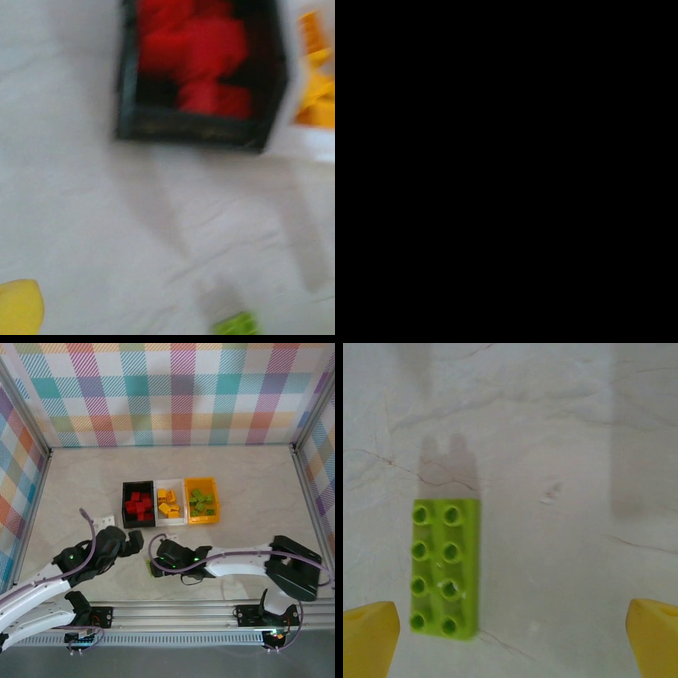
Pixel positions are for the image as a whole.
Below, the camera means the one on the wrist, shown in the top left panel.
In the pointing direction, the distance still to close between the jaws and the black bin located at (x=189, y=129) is 0.162 m.
